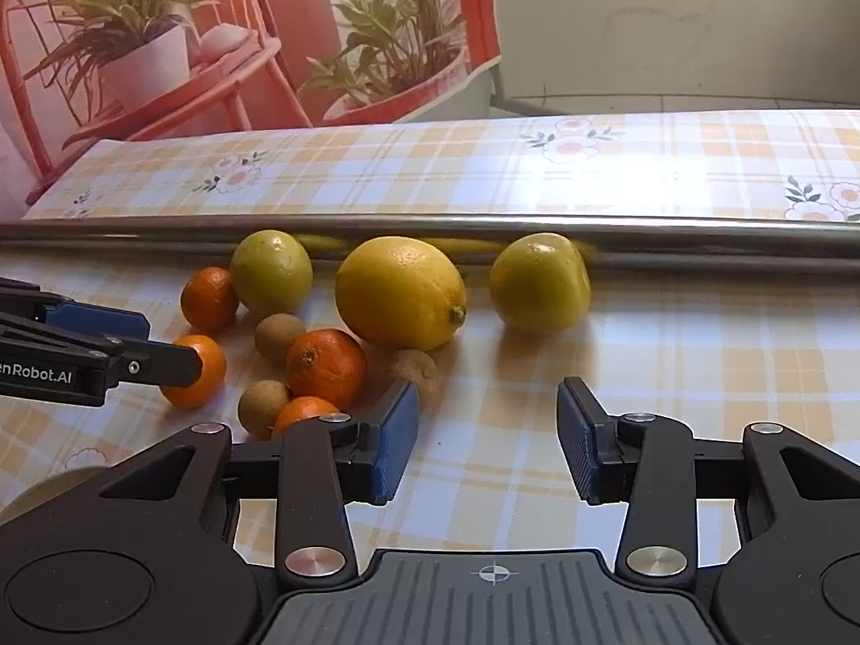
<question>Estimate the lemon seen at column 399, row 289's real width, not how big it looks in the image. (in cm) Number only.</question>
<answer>6.1</answer>
